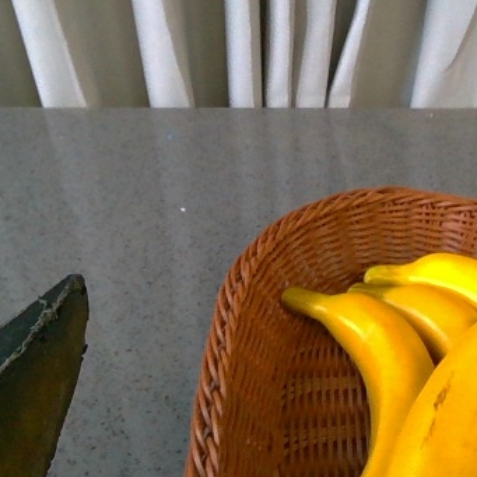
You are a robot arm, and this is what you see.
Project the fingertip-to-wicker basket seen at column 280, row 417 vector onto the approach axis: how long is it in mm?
~127 mm
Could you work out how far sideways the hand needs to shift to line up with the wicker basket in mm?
left 4 mm
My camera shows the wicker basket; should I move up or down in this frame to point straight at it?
down
